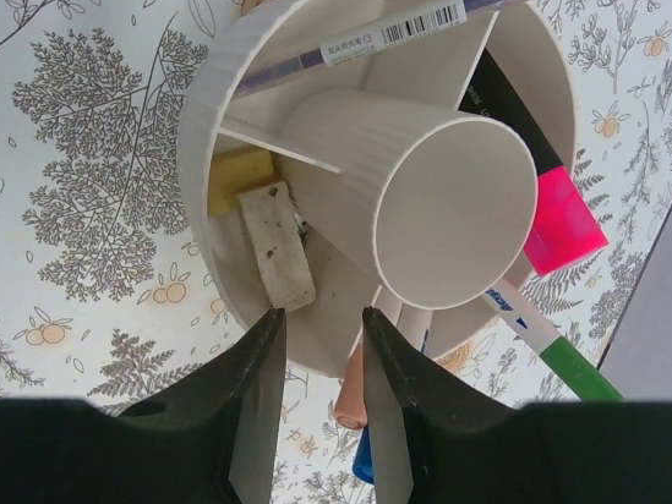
Question: Along the viewing direction, how far away is the grubby white eraser at pixel column 278, row 245? Roughly is fine.
Answer: About 0.20 m.

Question: How far is the point at column 433, row 16 from where the picture was taken? Roughly is fine.
Answer: About 0.15 m.

Question: How far is the grubby white eraser at pixel column 278, row 245 to the green-capped marker at pixel column 573, row 367? Roughly is fine.
Answer: About 0.12 m.

Question: From this vantage point, how far off is the point at column 433, row 335? Roughly is fine.
Answer: About 0.21 m.

Question: Determine whether the purple pen at pixel column 402, row 25 or the green-capped marker at pixel column 573, row 367 is closer to the camera.
Answer: The purple pen.

Question: Compute the depth of the red-pink highlighter at pixel column 561, row 219 in camera coordinates. Roughly is fine.
Answer: About 0.17 m.

